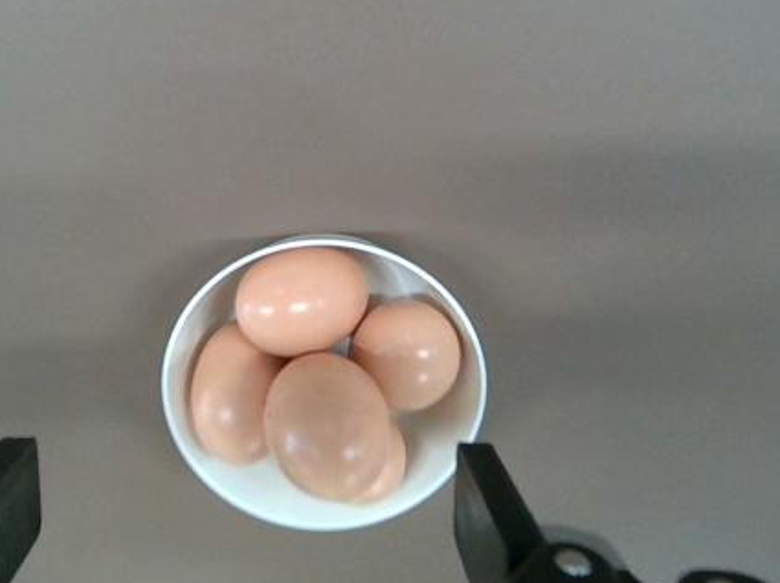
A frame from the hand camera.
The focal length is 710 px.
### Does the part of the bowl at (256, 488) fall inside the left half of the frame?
Yes

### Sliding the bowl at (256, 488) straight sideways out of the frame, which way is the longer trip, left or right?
Right

